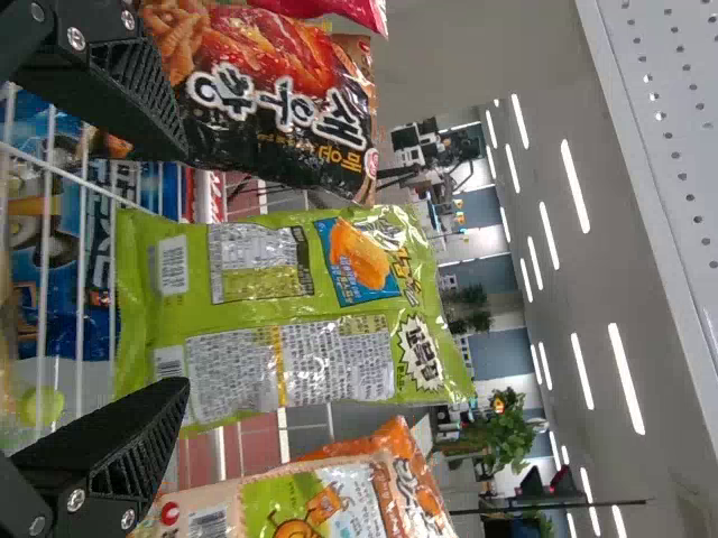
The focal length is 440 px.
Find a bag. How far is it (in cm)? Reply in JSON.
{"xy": [307, 307], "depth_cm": 28.7}
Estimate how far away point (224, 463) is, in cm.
35.5
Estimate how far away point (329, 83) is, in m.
0.342
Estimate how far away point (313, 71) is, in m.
0.340
